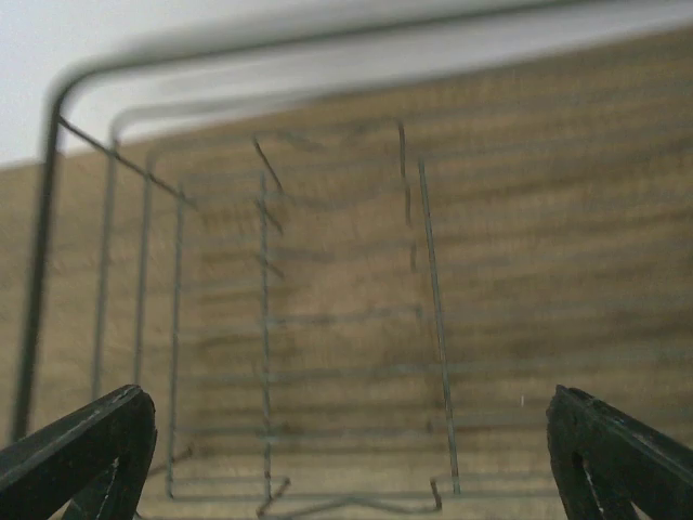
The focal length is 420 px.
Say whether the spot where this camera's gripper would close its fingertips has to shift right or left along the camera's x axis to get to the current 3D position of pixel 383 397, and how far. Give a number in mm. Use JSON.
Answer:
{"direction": "right", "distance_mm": 24}

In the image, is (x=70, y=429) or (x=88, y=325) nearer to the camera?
(x=70, y=429)

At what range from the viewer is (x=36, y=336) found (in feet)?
0.615

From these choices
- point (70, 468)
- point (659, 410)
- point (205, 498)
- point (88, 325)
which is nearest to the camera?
point (70, 468)

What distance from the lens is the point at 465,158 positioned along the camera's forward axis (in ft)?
0.975

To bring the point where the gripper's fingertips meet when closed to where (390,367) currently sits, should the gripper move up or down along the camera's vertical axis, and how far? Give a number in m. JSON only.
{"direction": "down", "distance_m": 0.035}

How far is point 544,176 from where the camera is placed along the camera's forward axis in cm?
28.7

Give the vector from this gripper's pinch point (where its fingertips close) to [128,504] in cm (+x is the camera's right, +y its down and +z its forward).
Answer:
(-4.5, 1.5, -1.1)

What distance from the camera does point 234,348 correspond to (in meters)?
0.290

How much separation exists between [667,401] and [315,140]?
28.3cm

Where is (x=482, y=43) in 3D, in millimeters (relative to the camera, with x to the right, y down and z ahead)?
(96, -150, 291)

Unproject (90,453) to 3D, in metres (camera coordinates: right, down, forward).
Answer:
(-0.044, 0.033, 0.072)

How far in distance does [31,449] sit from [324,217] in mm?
248

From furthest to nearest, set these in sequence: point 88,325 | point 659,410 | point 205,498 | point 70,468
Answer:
1. point 88,325
2. point 205,498
3. point 659,410
4. point 70,468

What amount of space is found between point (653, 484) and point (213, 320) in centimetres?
27.2

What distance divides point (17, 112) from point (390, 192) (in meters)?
0.266

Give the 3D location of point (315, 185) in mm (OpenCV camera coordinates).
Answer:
(-21, -54, 308)

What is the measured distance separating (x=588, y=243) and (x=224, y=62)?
0.265 metres

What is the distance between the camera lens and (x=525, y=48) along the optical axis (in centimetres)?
30.2

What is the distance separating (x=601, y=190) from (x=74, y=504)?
31.4 cm

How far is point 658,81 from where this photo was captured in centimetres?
29.0

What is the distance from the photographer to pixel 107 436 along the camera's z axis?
7.7 centimetres

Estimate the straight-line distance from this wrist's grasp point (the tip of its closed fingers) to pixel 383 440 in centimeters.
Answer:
18.9

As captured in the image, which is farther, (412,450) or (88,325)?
(88,325)

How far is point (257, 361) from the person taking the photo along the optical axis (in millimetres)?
287

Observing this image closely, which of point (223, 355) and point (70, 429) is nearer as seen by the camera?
point (70, 429)

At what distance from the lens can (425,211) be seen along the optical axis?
292 mm
